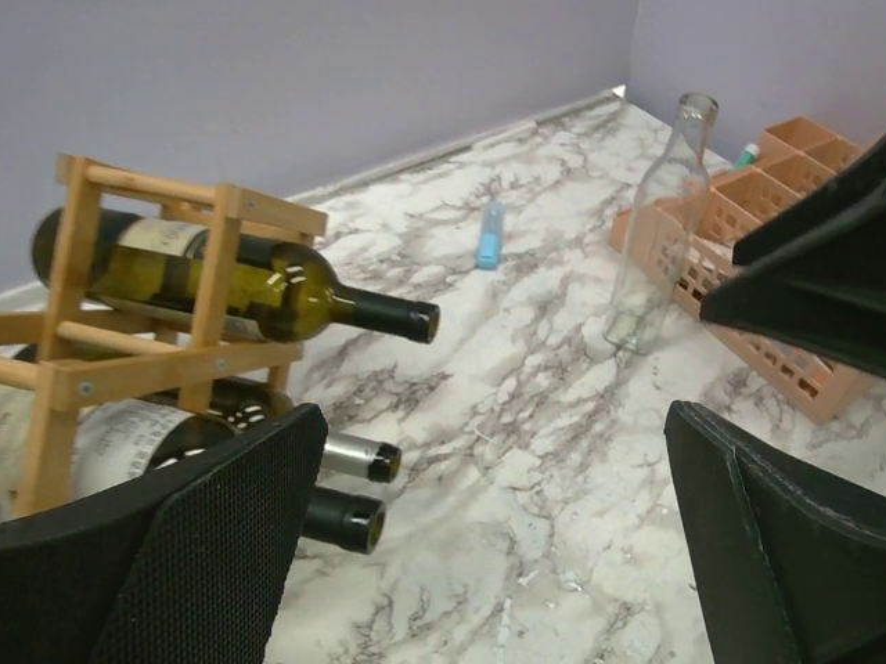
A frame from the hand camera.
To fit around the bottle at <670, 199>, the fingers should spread 6cm.
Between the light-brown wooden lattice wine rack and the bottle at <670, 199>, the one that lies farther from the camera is the bottle.
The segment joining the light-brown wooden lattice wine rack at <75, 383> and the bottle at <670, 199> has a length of 42cm.
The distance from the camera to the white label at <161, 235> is 42cm.
